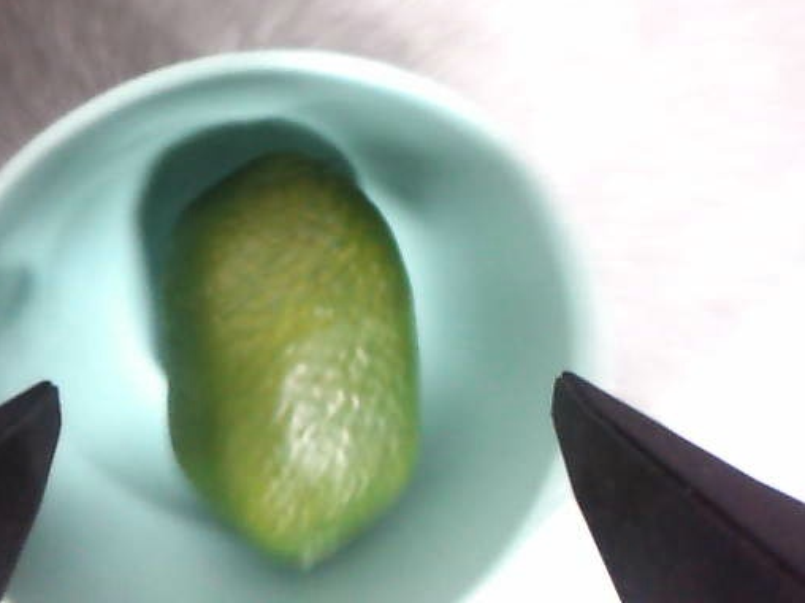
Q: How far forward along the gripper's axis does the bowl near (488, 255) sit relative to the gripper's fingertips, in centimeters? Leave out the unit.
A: 5.5
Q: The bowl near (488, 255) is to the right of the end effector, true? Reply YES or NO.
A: YES
